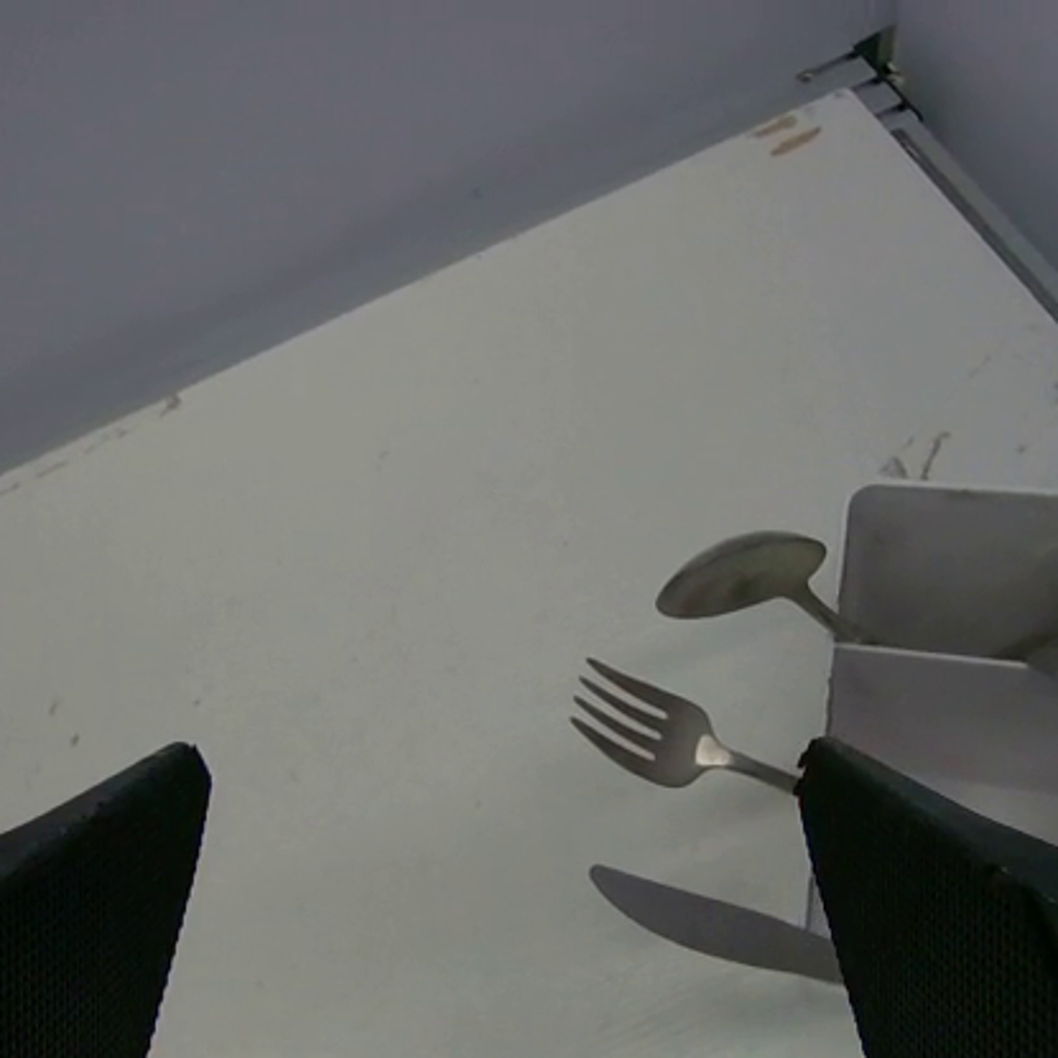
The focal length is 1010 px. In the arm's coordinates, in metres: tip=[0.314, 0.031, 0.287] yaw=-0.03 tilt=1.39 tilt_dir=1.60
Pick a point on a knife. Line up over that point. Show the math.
Knife: at (715, 929)
Spot straight below the gripper: (719, 1007)
Gap right in the image ~ 0.012 m
Gap up in the image ~ 0.008 m
Image right, in the arm's axes = (cos(yaw), sin(yaw)) = (cos(-0.03), sin(-0.03)) = (1.000, -0.030)
Image up, in the arm's axes = (-sin(yaw), cos(yaw)) = (0.030, 1.000)
Move = gap right * image right + gap up * image up = 0.012 * (1.000, -0.030) + 0.008 * (0.030, 1.000) = (0.012, 0.008) m
Goal = tip + move = (0.314, 0.031) + (0.012, 0.008) = (0.326, 0.039) m
Distance to move = sqrt(0.012**2 + 0.008**2) = 0.014 m
Lined up before moving (within 0.02 m)? 0.014 < 0.02, so yes
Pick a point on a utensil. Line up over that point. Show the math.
Utensil: at (664, 745)
Spot straight below the gripper: (719, 1007)
Gap right in the image ~ 0.004 m
Gap up in the image ~ 0.056 m
Image right, in the arm's axes = (cos(yaw), sin(yaw)) = (cos(-0.03), sin(-0.03)) = (1.000, -0.030)
Image up, in the arm's axes = (-sin(yaw), cos(yaw)) = (0.030, 1.000)
Move = gap right * image right + gap up * image up = 0.004 * (1.000, -0.030) + 0.056 * (0.030, 1.000) = (0.006, 0.056) m
Goal = tip + move = (0.314, 0.031) + (0.006, 0.056) = (0.320, 0.087) m
Distance to move = sqrt(0.006**2 + 0.056**2) = 0.056 m
Lined up before moving (within 0.02 m)? 0.056 >= 0.02, so no
